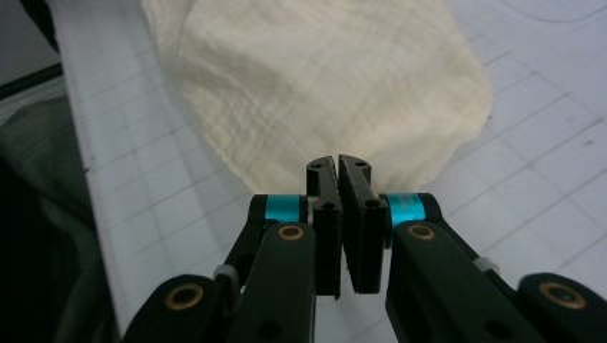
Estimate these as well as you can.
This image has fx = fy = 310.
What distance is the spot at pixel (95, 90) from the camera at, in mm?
200 mm
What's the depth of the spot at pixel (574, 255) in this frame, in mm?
123 mm
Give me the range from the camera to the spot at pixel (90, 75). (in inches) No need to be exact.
8 in
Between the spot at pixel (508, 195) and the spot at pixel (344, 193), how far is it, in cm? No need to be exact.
9 cm
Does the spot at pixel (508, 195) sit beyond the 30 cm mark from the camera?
no
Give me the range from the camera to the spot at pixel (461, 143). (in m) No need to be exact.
0.15 m
